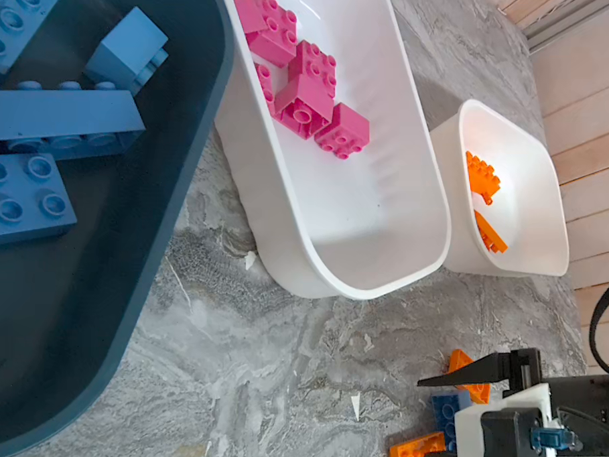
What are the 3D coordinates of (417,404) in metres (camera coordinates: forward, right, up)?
(0.380, 0.102, -0.149)

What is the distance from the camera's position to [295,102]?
1.150ft

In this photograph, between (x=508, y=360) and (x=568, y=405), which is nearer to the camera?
(x=568, y=405)

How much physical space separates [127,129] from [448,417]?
32.4 centimetres

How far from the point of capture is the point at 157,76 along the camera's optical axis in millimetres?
298

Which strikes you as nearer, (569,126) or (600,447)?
(600,447)

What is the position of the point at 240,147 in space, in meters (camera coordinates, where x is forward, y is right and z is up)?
(0.302, -0.035, 0.043)

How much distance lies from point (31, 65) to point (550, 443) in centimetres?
33.9

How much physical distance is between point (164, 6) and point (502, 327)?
0.442m

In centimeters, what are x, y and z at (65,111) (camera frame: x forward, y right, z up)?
(24.3, -10.2, 4.6)

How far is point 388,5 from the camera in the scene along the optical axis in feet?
1.250

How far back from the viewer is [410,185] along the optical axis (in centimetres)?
38.7

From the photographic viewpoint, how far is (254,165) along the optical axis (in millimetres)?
292

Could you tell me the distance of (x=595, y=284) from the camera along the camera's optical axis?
2.361ft

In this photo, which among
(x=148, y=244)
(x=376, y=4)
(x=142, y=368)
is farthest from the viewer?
(x=376, y=4)

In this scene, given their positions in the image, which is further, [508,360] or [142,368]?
[508,360]

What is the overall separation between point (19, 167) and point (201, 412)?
0.466 ft

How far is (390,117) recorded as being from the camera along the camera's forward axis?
15.45 inches

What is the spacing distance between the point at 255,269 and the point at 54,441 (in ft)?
0.458

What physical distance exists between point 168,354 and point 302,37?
0.261 m

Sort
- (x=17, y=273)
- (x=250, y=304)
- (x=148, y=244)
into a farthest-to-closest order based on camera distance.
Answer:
(x=250, y=304) > (x=17, y=273) > (x=148, y=244)

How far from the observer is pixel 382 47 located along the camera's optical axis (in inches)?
15.35

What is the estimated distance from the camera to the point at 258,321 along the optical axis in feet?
1.015
